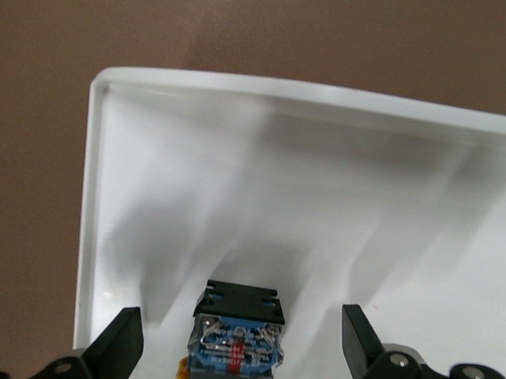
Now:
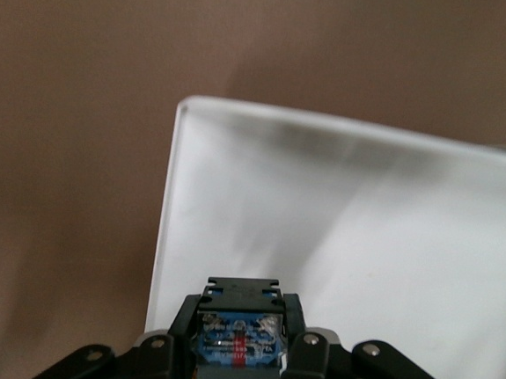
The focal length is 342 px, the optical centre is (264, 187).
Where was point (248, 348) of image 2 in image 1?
moved
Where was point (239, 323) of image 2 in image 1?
moved
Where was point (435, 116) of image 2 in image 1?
[450, 93]
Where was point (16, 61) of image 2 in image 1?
out of view
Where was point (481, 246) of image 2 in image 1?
out of view
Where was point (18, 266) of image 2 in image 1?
out of view
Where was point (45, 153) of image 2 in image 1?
out of view
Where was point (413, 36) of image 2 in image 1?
out of view
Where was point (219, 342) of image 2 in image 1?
moved
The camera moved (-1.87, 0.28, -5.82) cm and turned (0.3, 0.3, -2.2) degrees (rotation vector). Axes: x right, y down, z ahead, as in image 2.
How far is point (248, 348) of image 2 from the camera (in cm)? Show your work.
In image 1: it moved, so can't triangulate
Depth by eye ~ 13.2 cm
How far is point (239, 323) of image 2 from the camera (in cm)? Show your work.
In image 1: it moved, so can't triangulate
Depth by eye ~ 13.5 cm
